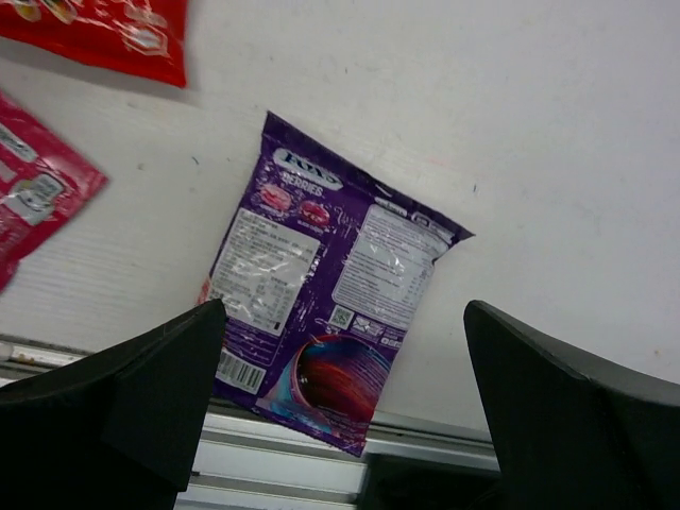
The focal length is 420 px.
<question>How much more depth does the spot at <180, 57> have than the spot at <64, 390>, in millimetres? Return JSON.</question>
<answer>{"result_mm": 156}</answer>
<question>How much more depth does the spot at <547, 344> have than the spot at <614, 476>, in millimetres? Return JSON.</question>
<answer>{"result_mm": 33}</answer>
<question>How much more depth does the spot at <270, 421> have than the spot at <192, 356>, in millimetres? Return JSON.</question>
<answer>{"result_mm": 149}</answer>
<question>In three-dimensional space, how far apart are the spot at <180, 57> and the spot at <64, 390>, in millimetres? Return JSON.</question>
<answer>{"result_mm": 210}</answer>
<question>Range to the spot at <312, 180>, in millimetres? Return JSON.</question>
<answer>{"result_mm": 237}</answer>
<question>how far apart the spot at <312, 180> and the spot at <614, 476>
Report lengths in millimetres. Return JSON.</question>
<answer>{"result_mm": 199}</answer>
